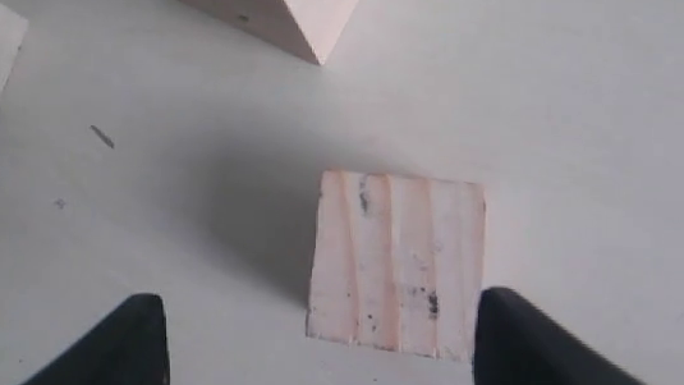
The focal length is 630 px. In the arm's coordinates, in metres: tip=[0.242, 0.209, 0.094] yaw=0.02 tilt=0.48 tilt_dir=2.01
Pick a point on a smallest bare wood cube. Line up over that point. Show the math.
Smallest bare wood cube: at (399, 241)
Spot straight below the gripper: (360, 294)
Error right in the picture ~ 0.011 m
Error up in the picture ~ 0.016 m
Picture right, in the arm's axes = (cos(yaw), sin(yaw)) = (cos(0.02), sin(0.02)) = (1.000, 0.020)
Picture up, in the arm's axes = (-sin(yaw), cos(yaw)) = (-0.020, 1.000)
Move = error right * picture right + error up * picture up = 0.011 * (1.000, 0.020) + 0.016 * (-0.020, 1.000) = (0.011, 0.016) m
Target = tip + move = (0.242, 0.209) + (0.011, 0.016) = (0.253, 0.225) m
Distance to move = sqrt(0.011**2 + 0.016**2) = 0.019 m
Already lined up (within 0.02 m)? 0.019 < 0.02, so yes
